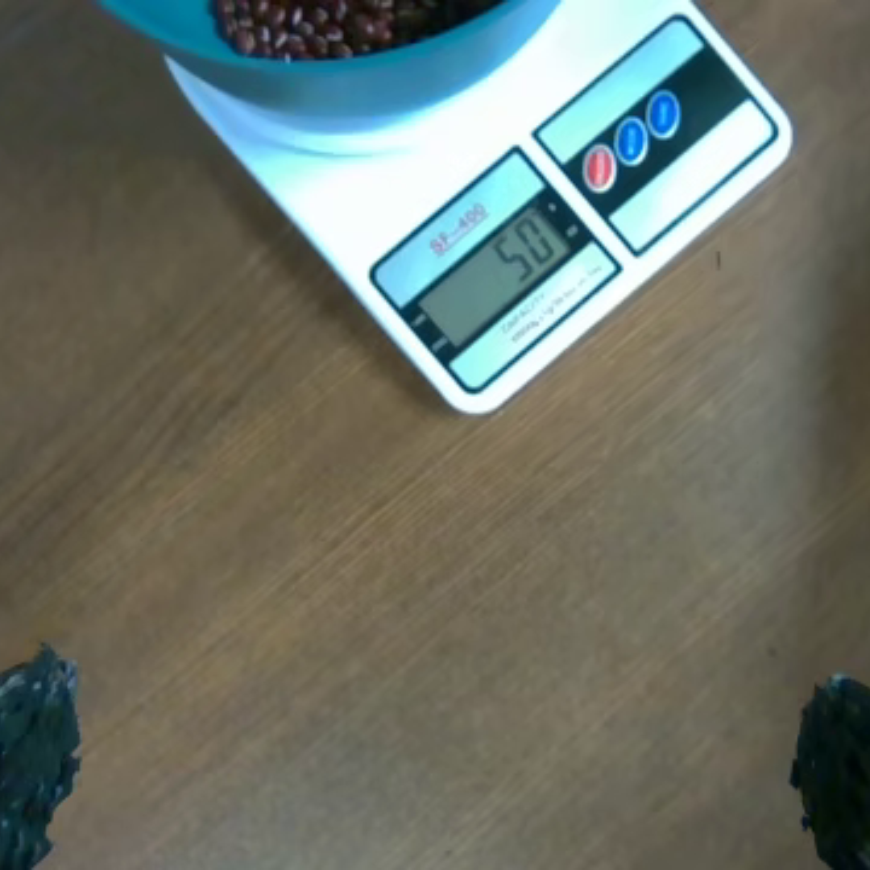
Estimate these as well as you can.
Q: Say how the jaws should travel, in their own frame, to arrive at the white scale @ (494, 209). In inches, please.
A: 1 inch right / 1 inch up / 8 inches forward
